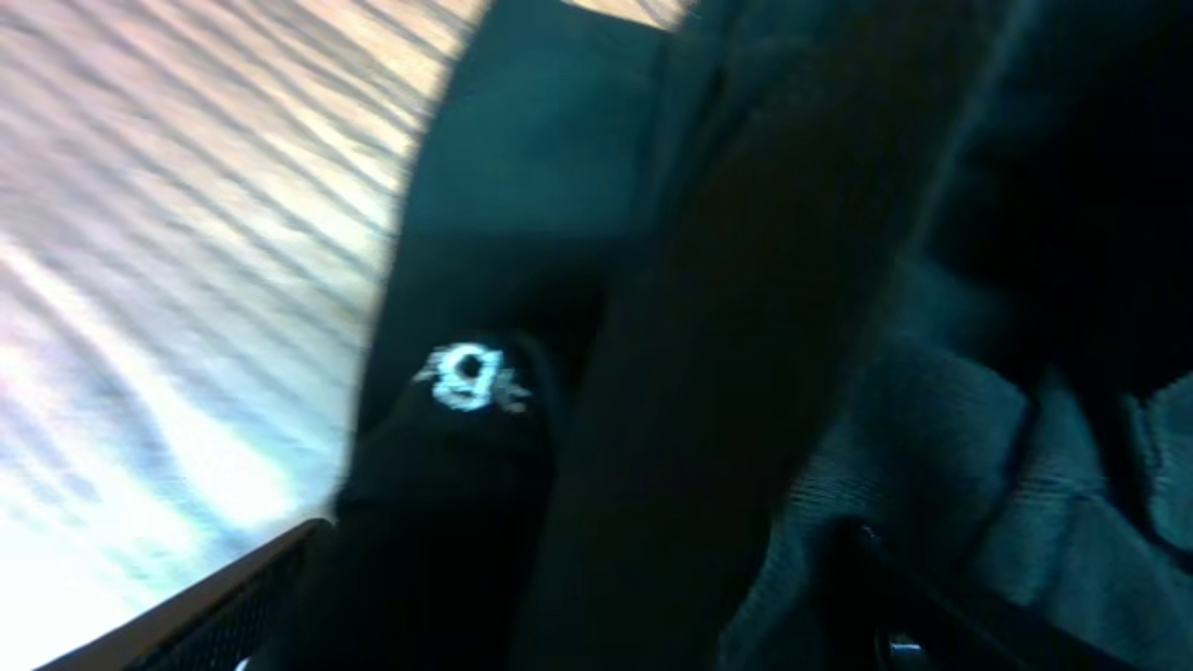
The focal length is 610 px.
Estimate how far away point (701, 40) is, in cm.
13.1
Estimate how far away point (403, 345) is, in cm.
11.5
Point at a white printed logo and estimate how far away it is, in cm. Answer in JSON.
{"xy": [474, 383], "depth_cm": 10.2}
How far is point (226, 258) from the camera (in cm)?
11.5
